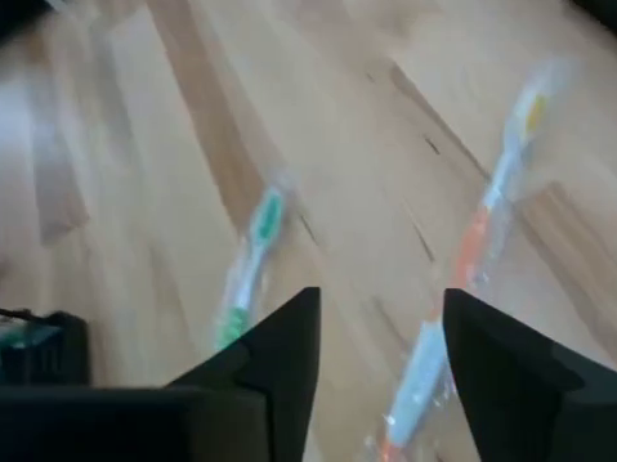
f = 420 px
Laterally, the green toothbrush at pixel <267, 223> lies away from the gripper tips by 2.0 inches left.
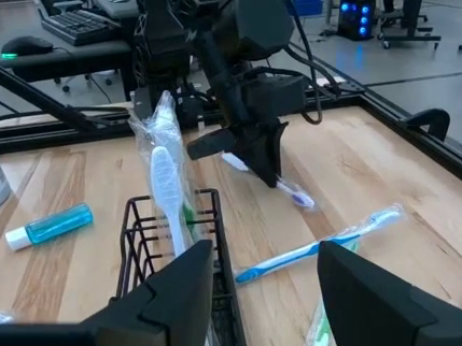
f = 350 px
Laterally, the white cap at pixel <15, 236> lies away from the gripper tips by 9.9 inches left.
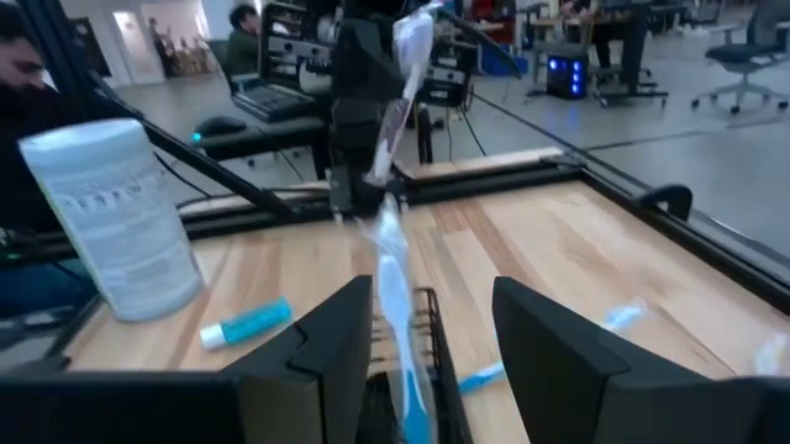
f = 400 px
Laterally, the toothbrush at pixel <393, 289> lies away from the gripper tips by 0.5 inches left.
